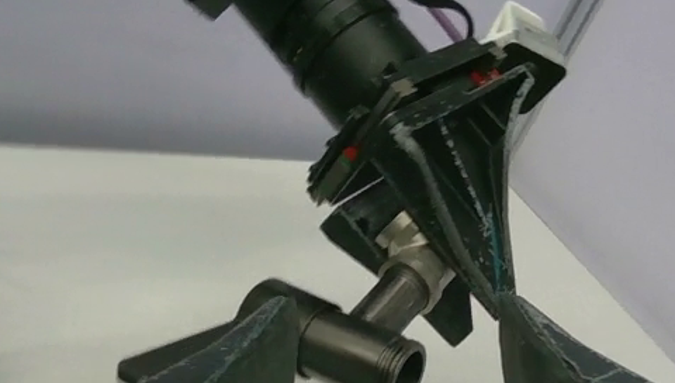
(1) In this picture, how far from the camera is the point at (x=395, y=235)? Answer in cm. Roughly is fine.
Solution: It's about 25 cm away.
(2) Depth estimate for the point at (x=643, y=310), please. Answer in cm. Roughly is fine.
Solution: Depth: 72 cm.
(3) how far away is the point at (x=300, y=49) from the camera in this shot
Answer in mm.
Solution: Depth: 275 mm.
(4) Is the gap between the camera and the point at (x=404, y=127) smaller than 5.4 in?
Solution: No.
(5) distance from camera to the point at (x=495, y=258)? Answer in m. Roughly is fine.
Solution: Maybe 0.23 m.
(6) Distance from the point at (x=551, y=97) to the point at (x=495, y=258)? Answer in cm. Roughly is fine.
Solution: 71 cm or so.
